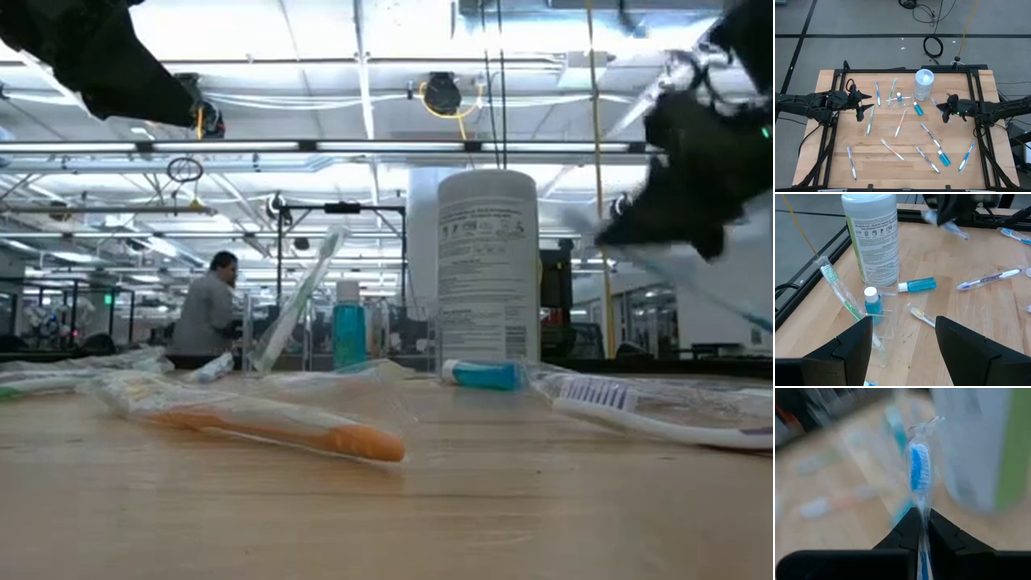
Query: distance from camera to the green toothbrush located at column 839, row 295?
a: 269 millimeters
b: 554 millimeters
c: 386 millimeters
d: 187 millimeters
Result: a
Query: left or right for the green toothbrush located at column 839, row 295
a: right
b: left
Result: b
